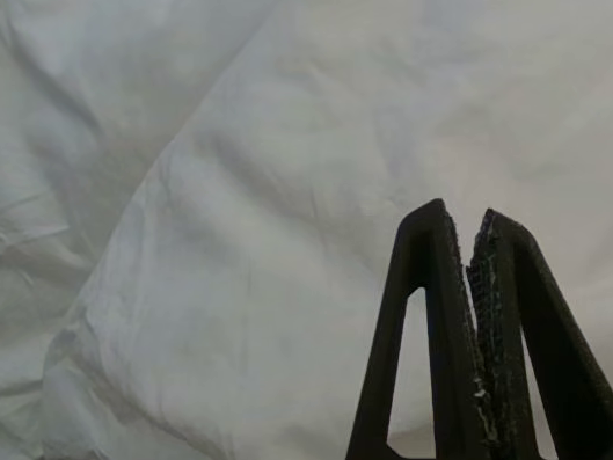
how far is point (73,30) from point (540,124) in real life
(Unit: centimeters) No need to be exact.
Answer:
around 23 cm
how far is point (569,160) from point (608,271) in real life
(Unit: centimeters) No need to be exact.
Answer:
around 4 cm
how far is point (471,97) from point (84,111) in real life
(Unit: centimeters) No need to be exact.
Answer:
around 20 cm
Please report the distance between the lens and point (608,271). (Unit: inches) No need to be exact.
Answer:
around 9 in
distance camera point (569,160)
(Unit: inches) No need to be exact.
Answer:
around 9 in
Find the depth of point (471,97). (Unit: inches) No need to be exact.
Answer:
around 9 in
